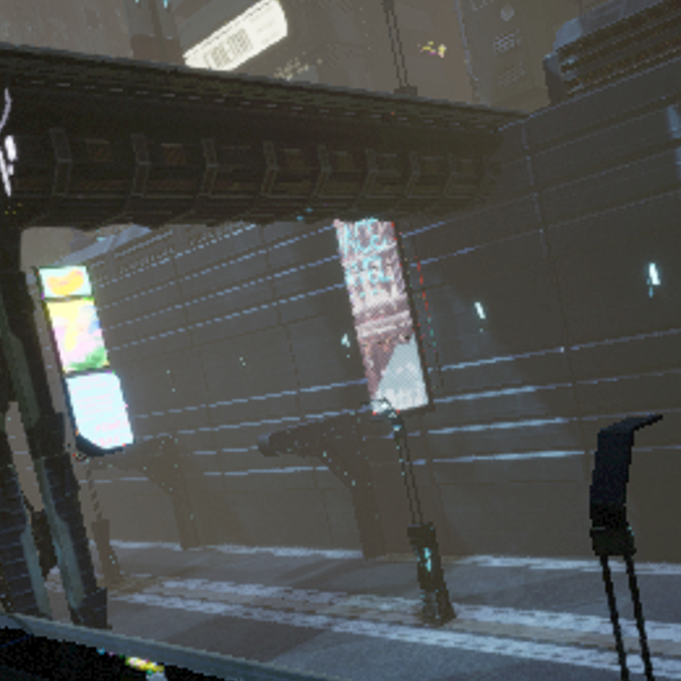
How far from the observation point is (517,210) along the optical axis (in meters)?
22.0

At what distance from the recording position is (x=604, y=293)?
20.5m

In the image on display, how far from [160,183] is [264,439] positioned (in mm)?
11296

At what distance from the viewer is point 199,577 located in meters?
31.1

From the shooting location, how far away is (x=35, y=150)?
49.0 ft

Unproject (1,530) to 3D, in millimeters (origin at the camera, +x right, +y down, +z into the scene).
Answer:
(-5055, 3022, 14109)

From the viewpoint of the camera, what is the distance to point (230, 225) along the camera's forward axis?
109 ft

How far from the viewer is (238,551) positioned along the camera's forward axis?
3420 cm

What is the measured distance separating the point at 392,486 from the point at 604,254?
11139mm

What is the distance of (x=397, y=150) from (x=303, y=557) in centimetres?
1624

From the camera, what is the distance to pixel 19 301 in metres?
14.8

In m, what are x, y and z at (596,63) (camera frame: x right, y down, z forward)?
(6.31, -6.73, 20.18)

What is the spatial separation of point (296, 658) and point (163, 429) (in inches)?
785

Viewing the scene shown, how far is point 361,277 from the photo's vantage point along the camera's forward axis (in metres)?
27.5

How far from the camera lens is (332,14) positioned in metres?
46.5

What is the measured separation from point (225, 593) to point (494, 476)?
32.4ft

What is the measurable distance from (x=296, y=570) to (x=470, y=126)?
52.1ft

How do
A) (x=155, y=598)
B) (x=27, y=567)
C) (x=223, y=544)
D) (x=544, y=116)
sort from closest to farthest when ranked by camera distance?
(x=27, y=567)
(x=544, y=116)
(x=155, y=598)
(x=223, y=544)

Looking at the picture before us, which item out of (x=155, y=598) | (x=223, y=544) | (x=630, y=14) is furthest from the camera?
(x=223, y=544)

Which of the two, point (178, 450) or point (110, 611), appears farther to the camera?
point (178, 450)

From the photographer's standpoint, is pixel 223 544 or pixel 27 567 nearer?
pixel 27 567

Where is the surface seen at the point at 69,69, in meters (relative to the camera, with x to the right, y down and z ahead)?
(-4.15, -4.29, 15.18)

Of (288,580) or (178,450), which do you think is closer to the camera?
(288,580)
